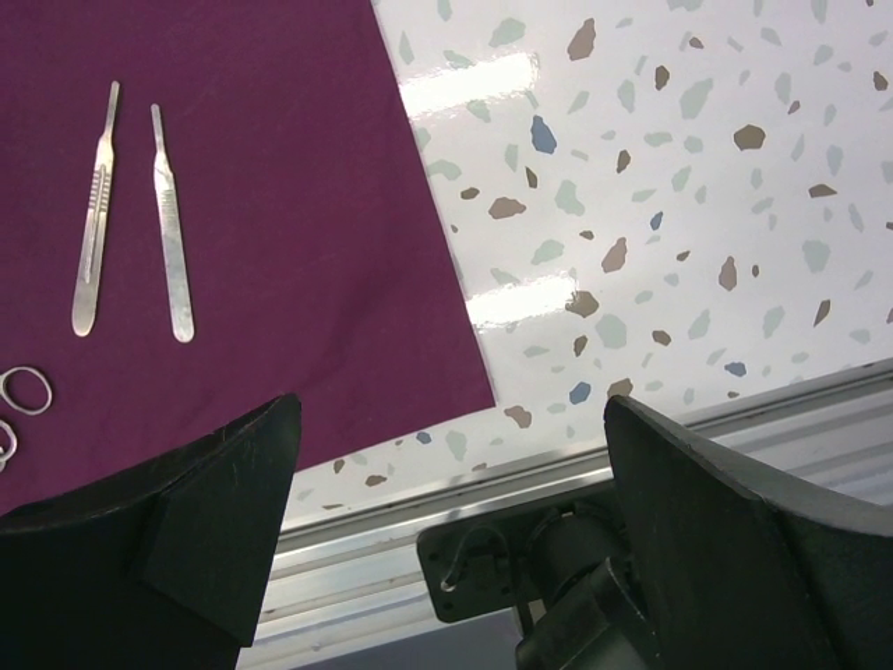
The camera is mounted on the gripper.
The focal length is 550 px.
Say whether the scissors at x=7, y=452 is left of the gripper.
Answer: yes
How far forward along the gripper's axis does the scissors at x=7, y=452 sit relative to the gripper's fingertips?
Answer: approx. 71 mm
